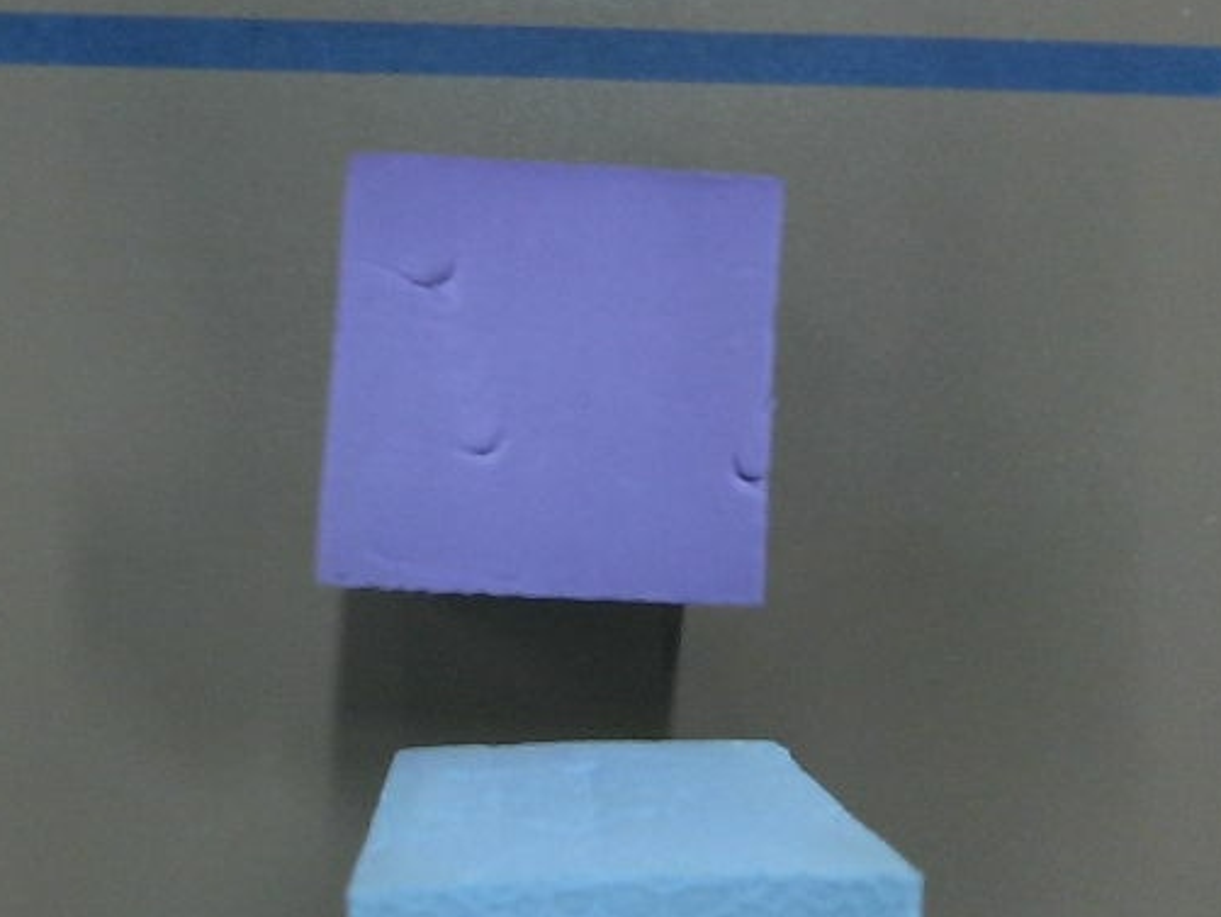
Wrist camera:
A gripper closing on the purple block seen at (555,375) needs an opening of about 0.060 metres.
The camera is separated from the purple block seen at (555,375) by 0.152 metres.
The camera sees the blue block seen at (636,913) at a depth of 0.112 metres.
